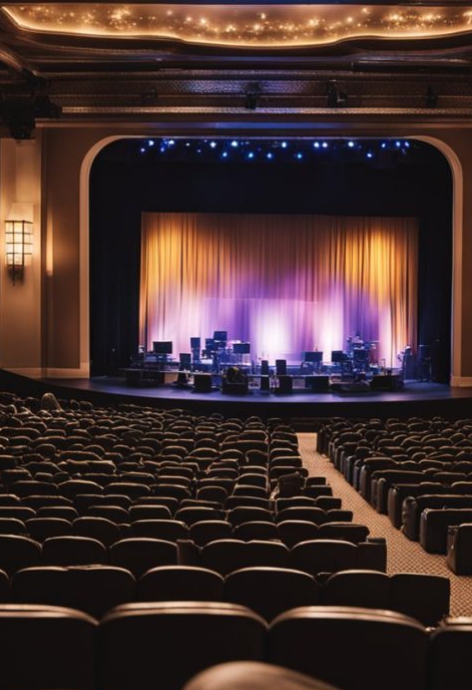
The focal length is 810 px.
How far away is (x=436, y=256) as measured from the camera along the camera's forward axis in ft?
74.2

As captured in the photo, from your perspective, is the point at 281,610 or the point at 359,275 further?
the point at 359,275

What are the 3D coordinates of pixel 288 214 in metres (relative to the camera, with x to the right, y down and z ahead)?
(1.49, -3.74, 23.20)

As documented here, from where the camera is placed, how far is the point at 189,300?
25.0 meters

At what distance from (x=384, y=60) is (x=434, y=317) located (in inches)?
351

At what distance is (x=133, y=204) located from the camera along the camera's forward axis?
73.0 feet

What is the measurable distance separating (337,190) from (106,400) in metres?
8.73

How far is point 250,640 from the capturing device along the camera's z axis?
2.52 m

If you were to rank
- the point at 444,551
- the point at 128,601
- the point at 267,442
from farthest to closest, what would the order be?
the point at 267,442 > the point at 444,551 > the point at 128,601

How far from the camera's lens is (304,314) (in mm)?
25202

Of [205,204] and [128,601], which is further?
[205,204]

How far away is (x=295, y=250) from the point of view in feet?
81.6

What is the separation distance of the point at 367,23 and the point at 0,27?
647 cm

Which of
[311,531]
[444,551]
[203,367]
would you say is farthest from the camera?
[203,367]

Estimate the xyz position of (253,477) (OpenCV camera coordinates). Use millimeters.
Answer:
(179, 1387, 8528)

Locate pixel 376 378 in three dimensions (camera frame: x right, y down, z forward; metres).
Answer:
(3.31, 0.79, 19.17)

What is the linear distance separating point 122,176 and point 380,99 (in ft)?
25.0

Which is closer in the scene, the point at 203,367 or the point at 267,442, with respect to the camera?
the point at 267,442

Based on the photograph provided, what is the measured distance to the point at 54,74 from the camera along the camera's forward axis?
17.3 metres

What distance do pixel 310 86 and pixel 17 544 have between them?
583 inches

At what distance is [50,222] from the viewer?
64.9 feet

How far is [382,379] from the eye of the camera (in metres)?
19.2

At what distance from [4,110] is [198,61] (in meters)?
4.36
